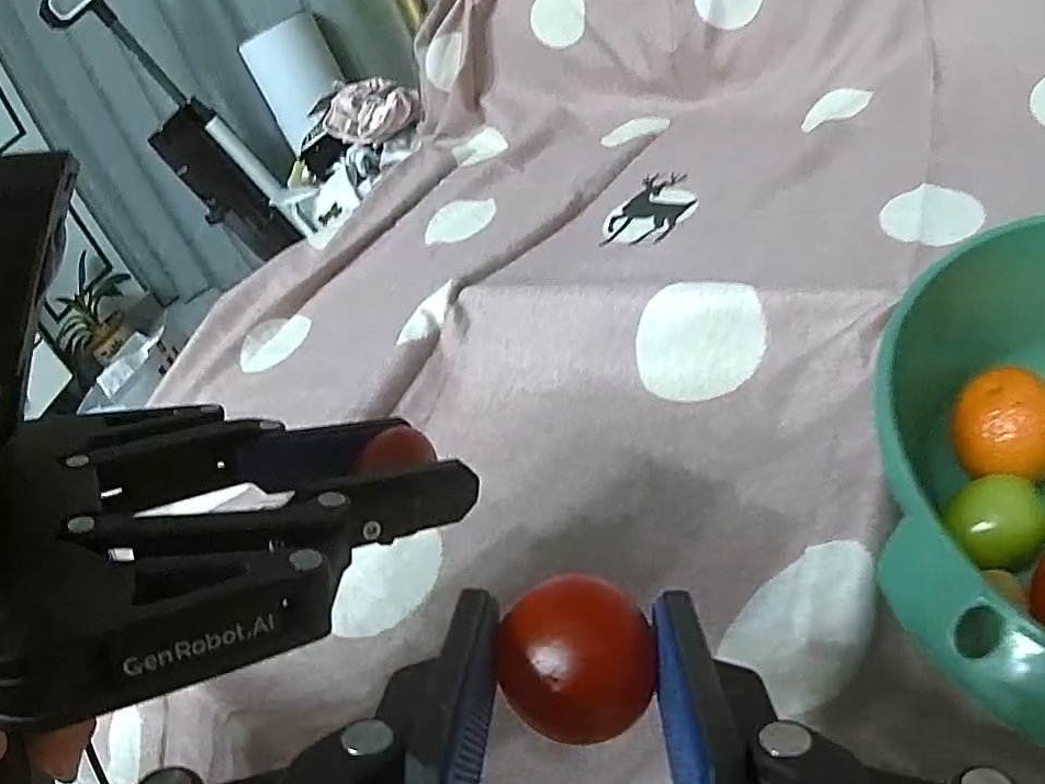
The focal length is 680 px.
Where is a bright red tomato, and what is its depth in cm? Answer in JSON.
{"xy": [397, 450], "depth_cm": 19.2}
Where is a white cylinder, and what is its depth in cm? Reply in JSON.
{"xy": [293, 68], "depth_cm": 106.5}
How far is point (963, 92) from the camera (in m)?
0.415
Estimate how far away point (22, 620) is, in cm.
8.6
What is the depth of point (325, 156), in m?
0.818
